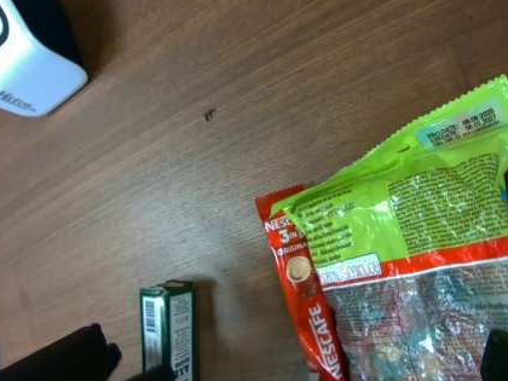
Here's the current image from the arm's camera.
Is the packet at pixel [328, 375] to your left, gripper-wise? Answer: No.
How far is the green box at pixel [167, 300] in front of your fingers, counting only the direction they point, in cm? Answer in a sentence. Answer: Along the gripper's pointing direction, the green box at pixel [167, 300] lies ahead of the fingertips by 15.3 cm.
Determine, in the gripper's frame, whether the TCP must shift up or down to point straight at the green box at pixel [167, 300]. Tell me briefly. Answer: Shift down.
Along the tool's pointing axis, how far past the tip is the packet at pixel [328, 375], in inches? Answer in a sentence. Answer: The approach-axis offset between the TCP and the packet at pixel [328, 375] is 4.2 in.
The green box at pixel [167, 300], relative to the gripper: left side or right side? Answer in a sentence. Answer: From the hand's current position, the green box at pixel [167, 300] is to the left.
